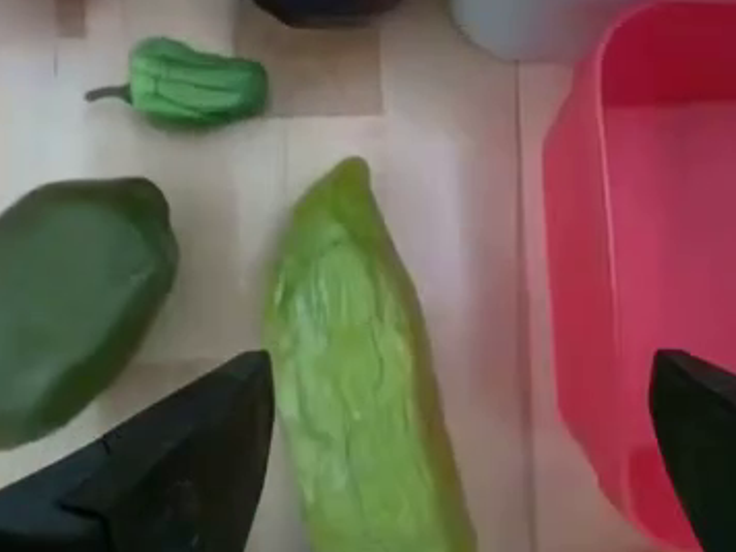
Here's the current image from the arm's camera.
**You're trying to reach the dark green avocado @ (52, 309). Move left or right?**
Left, judging by the image.

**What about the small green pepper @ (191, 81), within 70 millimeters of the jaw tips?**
No.

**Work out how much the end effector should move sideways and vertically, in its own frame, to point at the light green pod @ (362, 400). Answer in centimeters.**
The in-plane displacement from the gripper axis to the light green pod @ (362, 400) amounts to 2.1 centimeters left and 3.3 centimeters down.

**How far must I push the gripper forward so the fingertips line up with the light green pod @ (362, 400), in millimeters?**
The light green pod @ (362, 400) is 49 millimeters ahead.

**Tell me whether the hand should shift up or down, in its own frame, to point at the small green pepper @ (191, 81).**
In the gripper's own frame, the vertical direction toward the small green pepper @ (191, 81) is up.

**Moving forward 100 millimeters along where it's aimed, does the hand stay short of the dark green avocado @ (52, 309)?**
No.

